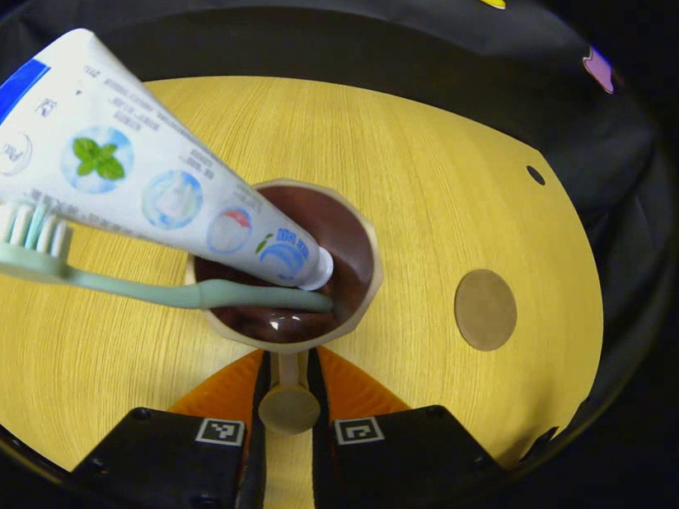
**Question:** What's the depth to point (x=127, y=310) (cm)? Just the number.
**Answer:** 17.5

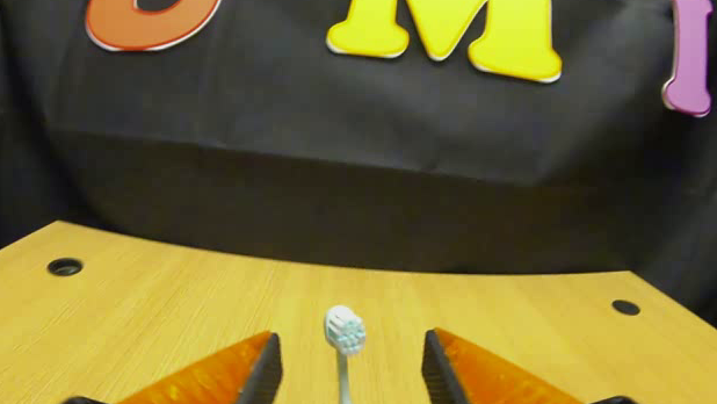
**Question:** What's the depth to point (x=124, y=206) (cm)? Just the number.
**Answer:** 48.9

